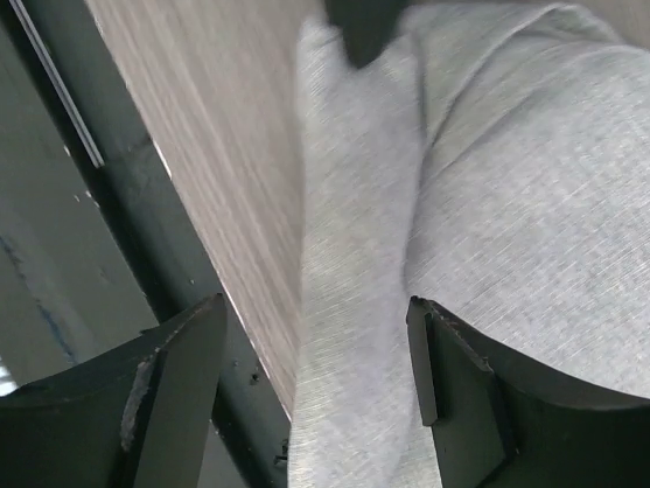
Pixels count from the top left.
Q: Is pixel (425, 98) more distant from the camera than 10 cm?
A: yes
Q: Estimate how far from the lens pixel (544, 320) is. I need it in cm. A rough figure will do.
A: ~21 cm
Q: Pixel (34, 130) nearer to the lens than pixel (218, 318)?
A: no
Q: I need to know which of pixel (75, 88) and pixel (339, 8) is farther from the camera.
A: pixel (75, 88)
Q: depth from camera for pixel (0, 298)
I need it in cm. A rough figure will do.
A: ~24 cm
